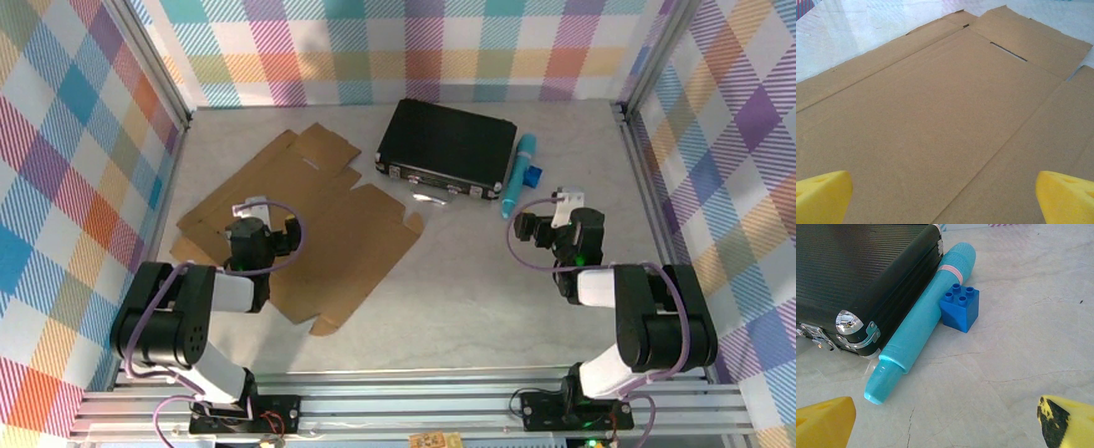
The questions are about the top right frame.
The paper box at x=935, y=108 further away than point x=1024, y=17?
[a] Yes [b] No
b

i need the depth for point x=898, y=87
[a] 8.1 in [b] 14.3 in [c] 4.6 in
a

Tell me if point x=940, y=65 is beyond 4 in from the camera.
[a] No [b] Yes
b

